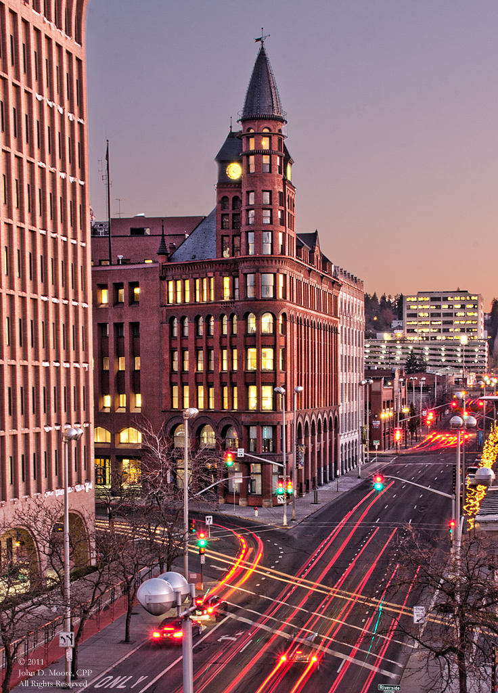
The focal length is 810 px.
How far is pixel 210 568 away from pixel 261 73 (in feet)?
159

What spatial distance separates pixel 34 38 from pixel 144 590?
43258 millimetres

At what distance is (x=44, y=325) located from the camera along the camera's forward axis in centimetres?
5016

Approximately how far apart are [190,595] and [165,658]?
66.0ft

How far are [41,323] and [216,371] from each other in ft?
105

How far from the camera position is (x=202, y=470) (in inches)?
2963

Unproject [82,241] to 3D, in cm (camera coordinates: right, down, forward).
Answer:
(-1132, -710, 5503)

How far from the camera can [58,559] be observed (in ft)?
128

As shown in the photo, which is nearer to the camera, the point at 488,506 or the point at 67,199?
the point at 488,506

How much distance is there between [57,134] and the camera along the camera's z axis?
2041 inches

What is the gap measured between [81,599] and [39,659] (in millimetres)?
5639

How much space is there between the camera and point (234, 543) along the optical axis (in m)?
59.4

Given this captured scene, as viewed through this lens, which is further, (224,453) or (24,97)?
(224,453)

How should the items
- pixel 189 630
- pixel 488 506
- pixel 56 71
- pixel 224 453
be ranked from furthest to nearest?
pixel 224 453
pixel 56 71
pixel 488 506
pixel 189 630

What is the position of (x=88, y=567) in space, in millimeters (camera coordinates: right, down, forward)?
(-9708, 13403, 49188)

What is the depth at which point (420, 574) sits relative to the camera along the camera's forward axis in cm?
2792

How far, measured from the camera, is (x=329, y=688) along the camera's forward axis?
102ft

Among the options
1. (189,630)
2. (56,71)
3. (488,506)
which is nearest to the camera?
(189,630)

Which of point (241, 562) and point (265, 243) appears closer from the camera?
point (241, 562)

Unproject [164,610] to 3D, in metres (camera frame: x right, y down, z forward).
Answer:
(-1.52, 4.76, 14.62)

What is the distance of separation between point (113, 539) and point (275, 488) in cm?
3952

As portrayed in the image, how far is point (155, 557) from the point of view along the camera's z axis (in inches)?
1623

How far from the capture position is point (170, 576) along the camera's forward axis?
51.2 feet
